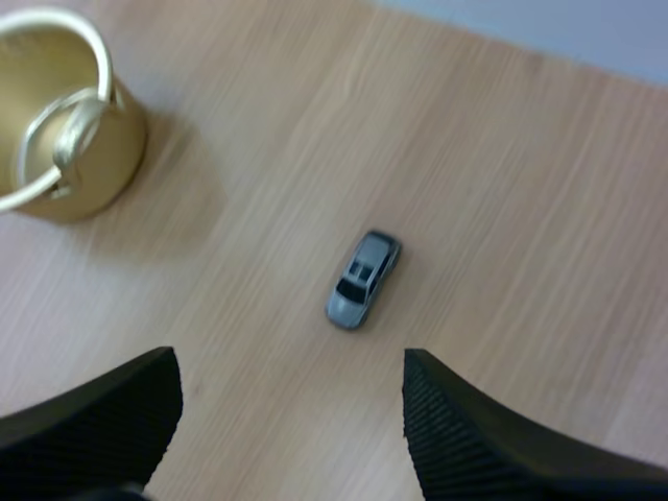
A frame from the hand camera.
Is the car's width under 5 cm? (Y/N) Y
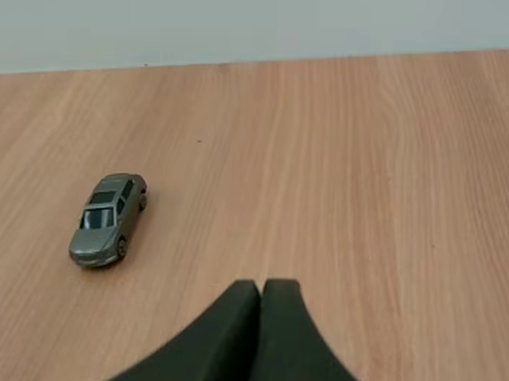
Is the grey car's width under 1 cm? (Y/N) N
